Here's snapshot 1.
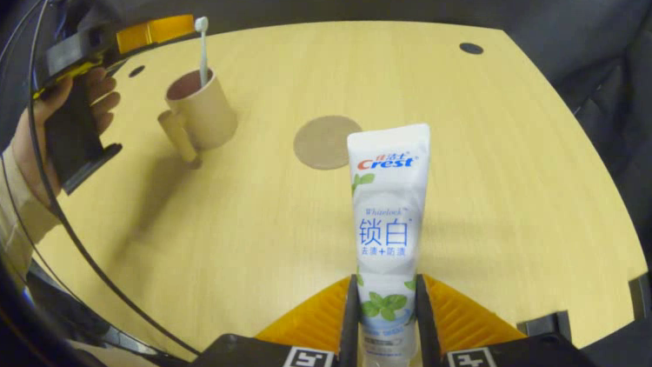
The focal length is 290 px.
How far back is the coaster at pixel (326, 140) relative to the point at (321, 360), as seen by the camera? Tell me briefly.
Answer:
Approximately 282 mm.
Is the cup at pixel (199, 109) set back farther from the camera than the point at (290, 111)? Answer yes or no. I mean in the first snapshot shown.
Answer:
No.
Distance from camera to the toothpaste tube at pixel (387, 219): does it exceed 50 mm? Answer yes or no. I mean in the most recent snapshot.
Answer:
Yes.
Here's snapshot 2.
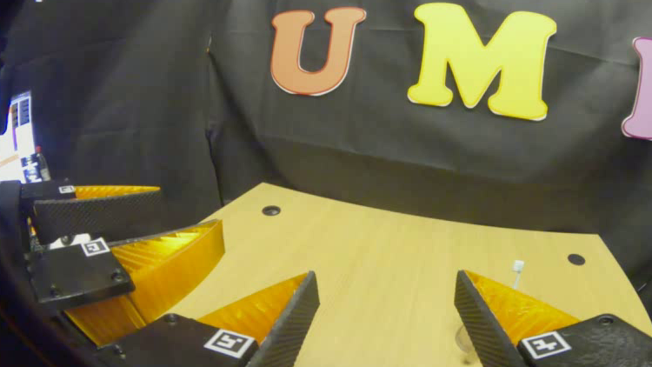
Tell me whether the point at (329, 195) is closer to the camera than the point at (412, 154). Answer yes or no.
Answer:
No.
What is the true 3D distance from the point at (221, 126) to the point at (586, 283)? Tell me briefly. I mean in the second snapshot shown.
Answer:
Around 1265 mm.
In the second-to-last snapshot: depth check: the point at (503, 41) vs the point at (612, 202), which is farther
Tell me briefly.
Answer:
It's the point at (503, 41).
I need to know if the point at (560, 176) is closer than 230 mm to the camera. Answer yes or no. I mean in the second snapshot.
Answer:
No.
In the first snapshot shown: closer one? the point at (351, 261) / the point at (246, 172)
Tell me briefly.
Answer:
The point at (351, 261) is the nearer one.
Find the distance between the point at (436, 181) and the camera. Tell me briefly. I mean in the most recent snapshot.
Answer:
Approximately 691 mm.
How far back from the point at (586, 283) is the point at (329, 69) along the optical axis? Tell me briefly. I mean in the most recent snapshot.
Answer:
My estimate is 373 mm.
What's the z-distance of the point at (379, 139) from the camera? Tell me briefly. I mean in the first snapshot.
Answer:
Roughly 126 mm from the viewpoint.
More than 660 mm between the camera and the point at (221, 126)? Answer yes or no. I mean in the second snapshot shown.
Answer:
Yes.
